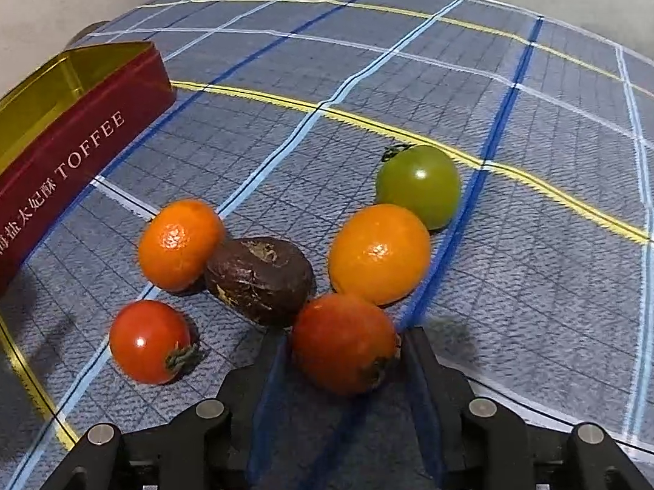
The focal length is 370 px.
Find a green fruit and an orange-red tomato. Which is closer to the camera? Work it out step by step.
Green fruit: pixel (422, 181), depth ~ 13.9 cm
Orange-red tomato: pixel (152, 345), depth ~ 10.9 cm
Compare the depths: 10.9 < 13.9
Closer to the camera: orange-red tomato
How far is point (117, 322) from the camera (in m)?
0.11
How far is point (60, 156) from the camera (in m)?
0.17
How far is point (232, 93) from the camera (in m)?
0.25
